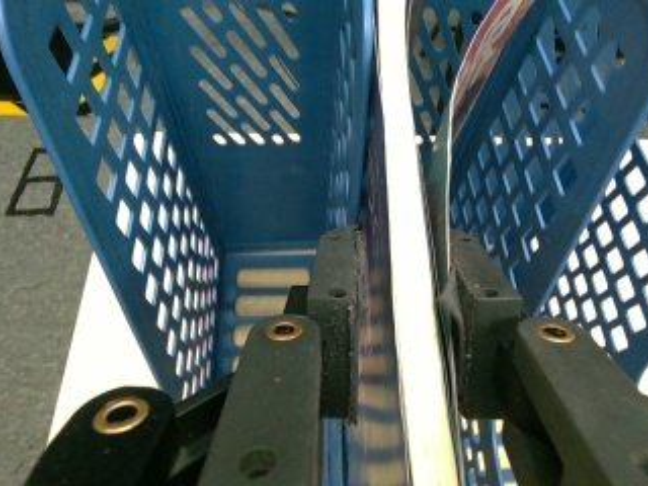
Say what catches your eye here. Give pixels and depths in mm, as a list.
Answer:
- magazine (406,252): 75 mm
- perforated blue divider (580,165): 151 mm
- file rack (173,193): 228 mm

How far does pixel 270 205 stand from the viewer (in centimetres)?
31.9

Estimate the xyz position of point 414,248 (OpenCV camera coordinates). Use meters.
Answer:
(0.016, 0.001, 0.074)

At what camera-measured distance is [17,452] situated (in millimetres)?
867

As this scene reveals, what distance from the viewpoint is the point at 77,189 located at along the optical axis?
0.134 m

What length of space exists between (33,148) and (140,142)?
1.241 metres

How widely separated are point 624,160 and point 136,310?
262 millimetres

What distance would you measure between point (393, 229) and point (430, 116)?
0.609 feet

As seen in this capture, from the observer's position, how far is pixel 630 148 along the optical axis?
9.08 inches

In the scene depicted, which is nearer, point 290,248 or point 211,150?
point 211,150

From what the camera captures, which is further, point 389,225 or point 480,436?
point 480,436

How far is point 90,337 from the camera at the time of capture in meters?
0.341

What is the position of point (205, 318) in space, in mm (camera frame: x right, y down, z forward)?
(-78, 50, 298)

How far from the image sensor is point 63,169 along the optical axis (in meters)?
0.127

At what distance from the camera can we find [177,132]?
236 millimetres

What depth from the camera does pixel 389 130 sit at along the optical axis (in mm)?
93

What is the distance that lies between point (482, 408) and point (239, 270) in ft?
1.000

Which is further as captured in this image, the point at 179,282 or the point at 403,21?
the point at 179,282
